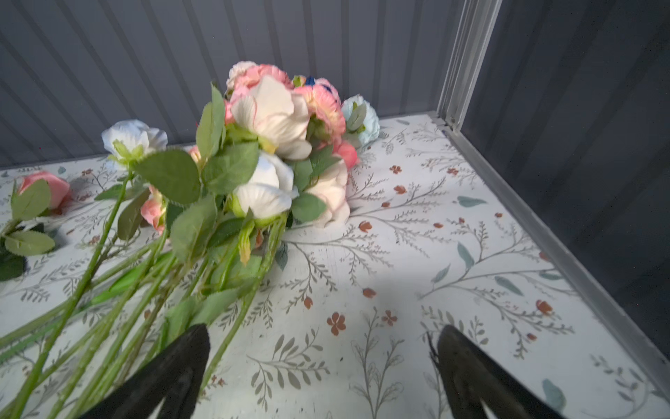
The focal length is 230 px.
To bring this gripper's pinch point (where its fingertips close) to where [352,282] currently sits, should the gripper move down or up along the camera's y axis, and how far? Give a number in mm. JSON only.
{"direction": "down", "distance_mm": 21}

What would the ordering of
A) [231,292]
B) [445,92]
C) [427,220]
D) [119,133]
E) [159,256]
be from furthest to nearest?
[445,92]
[119,133]
[427,220]
[159,256]
[231,292]

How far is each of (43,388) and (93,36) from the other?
42.7 cm

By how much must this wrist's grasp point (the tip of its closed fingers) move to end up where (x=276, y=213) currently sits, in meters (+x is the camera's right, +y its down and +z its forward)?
(-0.040, -0.043, 0.111)

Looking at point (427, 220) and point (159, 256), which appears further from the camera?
point (427, 220)

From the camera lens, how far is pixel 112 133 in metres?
0.340

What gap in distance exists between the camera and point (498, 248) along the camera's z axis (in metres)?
0.238

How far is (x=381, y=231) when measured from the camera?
265mm

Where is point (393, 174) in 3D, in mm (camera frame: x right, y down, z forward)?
(98, -39, 327)

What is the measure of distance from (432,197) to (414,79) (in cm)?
24.9

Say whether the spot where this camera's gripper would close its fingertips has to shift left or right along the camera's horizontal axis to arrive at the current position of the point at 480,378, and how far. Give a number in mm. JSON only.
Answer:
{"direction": "right", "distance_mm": 47}

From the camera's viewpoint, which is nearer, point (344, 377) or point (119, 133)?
point (344, 377)

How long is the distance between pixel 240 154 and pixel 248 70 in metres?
0.134

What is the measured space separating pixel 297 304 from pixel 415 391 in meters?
0.110

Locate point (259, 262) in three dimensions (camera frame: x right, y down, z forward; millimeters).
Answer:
(-55, 48, 204)

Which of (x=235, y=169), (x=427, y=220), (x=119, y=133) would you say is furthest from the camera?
(x=119, y=133)

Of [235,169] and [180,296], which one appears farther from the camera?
[180,296]

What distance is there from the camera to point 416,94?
0.448m

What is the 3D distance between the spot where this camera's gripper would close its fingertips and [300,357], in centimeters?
11.6

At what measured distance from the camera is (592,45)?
228 millimetres

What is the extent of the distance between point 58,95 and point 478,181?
67.8cm

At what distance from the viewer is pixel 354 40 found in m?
0.382

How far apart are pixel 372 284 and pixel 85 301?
292mm

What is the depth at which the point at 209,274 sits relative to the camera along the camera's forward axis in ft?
0.623

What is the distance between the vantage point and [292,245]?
0.263 metres

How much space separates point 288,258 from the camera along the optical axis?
0.825ft

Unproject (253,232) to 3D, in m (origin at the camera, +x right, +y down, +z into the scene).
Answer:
(-0.060, 0.023, 0.205)
